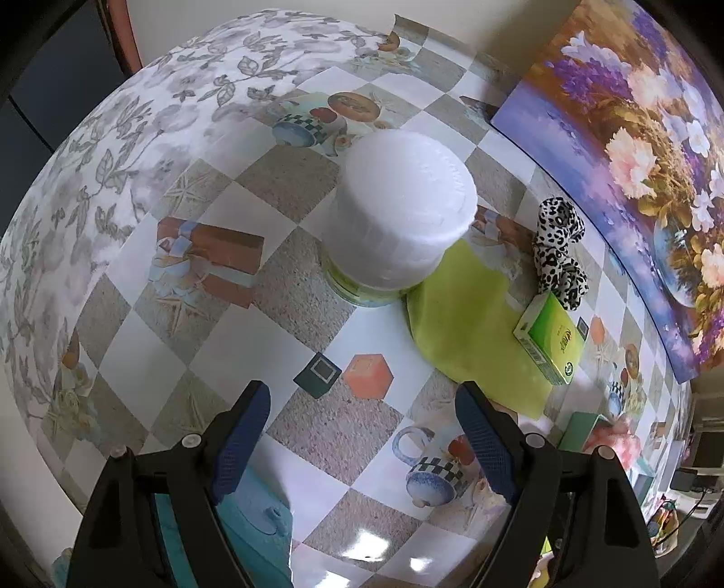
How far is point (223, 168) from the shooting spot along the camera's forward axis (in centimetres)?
18.3

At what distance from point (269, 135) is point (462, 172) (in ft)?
0.605

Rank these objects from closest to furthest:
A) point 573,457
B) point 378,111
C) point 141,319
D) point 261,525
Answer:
point 573,457
point 261,525
point 141,319
point 378,111

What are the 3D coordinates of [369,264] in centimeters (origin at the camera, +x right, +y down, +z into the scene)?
(0.3, -1.8, 10.5)

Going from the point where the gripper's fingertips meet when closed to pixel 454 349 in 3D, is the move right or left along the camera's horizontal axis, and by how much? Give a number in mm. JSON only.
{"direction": "right", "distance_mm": 64}

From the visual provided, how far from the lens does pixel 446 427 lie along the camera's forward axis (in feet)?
0.573

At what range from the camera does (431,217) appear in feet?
0.275

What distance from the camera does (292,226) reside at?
0.600 feet

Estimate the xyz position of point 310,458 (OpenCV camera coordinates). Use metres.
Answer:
(-0.032, 0.095, 0.158)

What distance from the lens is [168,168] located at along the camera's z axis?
0.175m

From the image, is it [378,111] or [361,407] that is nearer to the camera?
[361,407]

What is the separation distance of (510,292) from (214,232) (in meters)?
0.231

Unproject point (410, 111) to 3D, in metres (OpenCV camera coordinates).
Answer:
(0.049, -0.200, 0.223)

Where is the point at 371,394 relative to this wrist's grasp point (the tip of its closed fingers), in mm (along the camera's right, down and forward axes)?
(7, 19, 41)

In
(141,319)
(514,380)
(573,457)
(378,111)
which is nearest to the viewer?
(573,457)

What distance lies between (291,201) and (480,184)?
166 millimetres

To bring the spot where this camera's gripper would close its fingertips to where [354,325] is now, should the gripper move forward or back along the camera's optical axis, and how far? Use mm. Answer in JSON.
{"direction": "forward", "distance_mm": 47}

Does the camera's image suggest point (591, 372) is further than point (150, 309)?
Yes

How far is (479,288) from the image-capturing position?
7.62 inches

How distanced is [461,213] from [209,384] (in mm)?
171

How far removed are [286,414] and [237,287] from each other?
0.289 ft

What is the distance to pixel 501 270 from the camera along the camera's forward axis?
20.3 centimetres

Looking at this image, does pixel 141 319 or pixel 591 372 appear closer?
pixel 141 319

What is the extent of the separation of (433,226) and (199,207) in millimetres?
179

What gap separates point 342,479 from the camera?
6.24 inches

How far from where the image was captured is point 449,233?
0.084 meters

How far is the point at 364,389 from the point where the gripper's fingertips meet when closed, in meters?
0.044
